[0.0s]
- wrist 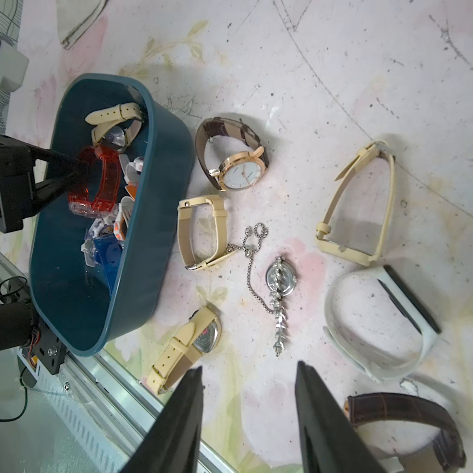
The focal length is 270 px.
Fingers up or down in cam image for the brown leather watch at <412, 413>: down
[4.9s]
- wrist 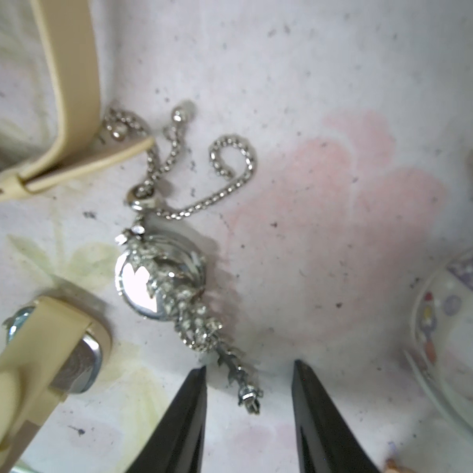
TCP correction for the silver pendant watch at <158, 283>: left 2.7 cm / up 3.9 cm
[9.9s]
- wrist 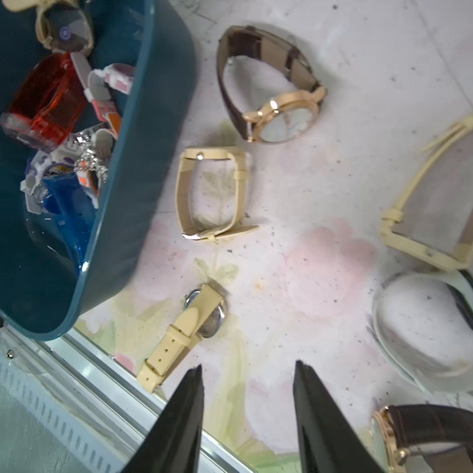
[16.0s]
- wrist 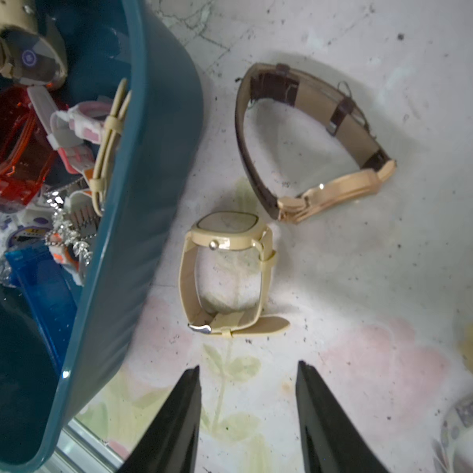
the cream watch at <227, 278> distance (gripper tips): 6.8 cm
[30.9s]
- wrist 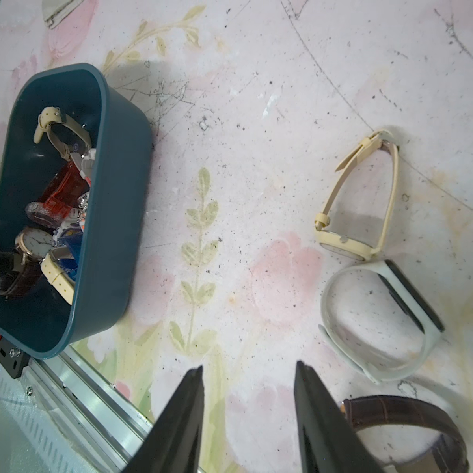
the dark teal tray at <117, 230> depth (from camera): 24.0 cm
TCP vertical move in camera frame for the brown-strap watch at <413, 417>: down
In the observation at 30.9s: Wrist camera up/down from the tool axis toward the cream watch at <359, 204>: up
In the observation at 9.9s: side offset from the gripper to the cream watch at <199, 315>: left 3.5 cm
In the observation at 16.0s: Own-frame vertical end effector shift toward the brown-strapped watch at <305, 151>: up
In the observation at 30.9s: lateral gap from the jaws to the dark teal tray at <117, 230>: left 11.8 cm
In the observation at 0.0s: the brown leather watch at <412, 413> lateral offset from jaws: right 9.4 cm
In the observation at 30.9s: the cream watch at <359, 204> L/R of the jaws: right
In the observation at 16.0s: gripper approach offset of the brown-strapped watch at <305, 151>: 7.3 cm
